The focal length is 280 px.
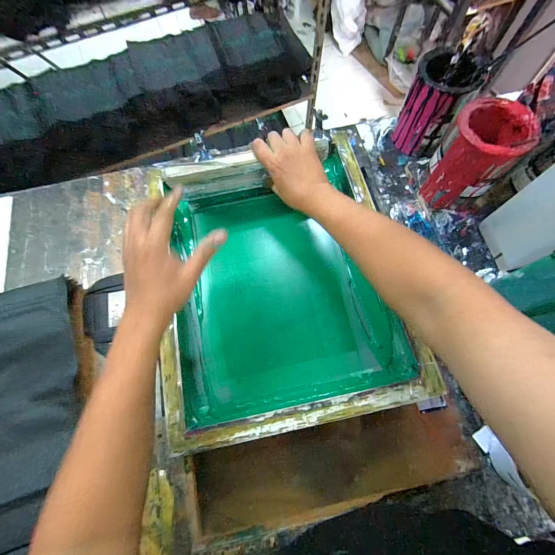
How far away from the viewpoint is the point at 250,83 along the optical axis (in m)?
1.146

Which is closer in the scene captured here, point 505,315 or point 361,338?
point 505,315

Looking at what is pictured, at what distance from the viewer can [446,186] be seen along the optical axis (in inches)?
18.81

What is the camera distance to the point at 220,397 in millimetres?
446

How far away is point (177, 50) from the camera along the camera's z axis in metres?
1.249

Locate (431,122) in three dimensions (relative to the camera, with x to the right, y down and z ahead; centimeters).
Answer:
(28.1, -28.3, 50.9)

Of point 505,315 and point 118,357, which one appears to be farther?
point 118,357

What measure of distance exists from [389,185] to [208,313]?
43.6cm

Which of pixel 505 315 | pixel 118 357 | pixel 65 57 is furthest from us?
pixel 65 57

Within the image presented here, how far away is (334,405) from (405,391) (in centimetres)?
10.4

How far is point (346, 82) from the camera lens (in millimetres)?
1956

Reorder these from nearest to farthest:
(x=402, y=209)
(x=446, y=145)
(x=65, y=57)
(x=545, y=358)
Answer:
(x=545, y=358) < (x=446, y=145) < (x=402, y=209) < (x=65, y=57)

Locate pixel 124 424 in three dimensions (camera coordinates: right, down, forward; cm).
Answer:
(-16.0, 15.3, 29.1)

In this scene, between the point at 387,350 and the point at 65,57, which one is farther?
the point at 65,57

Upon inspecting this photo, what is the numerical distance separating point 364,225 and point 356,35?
89.20 inches

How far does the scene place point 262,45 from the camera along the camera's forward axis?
4.161 feet

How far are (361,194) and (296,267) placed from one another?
0.181m

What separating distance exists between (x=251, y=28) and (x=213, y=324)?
1.453 metres

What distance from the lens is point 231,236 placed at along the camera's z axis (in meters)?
0.535

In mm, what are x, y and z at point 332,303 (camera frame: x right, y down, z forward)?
(97, 46, 488)

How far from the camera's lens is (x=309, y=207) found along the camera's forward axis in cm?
41.3

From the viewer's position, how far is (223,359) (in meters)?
0.470

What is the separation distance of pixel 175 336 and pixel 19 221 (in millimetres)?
436
